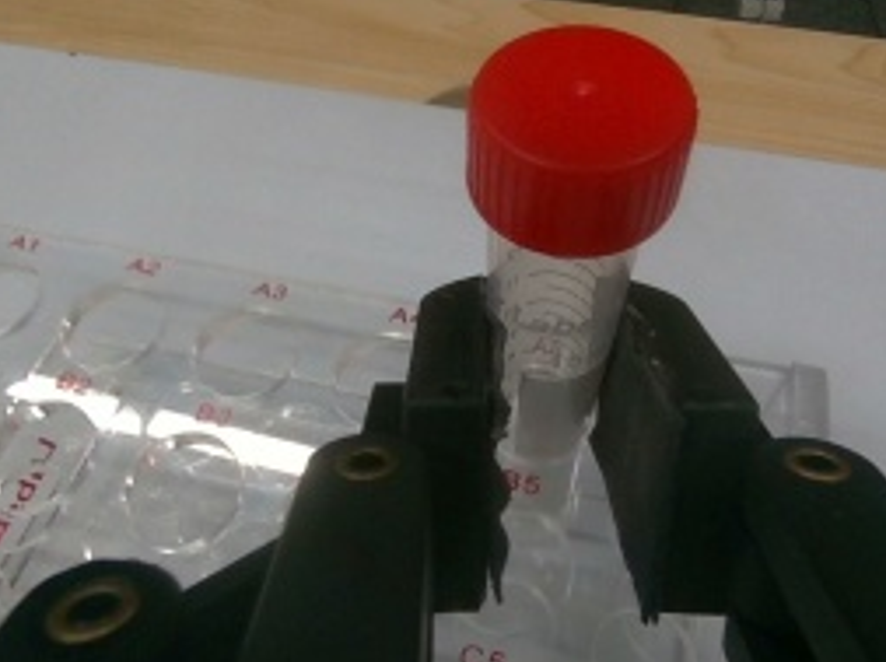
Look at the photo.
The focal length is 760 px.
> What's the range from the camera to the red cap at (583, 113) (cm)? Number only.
5
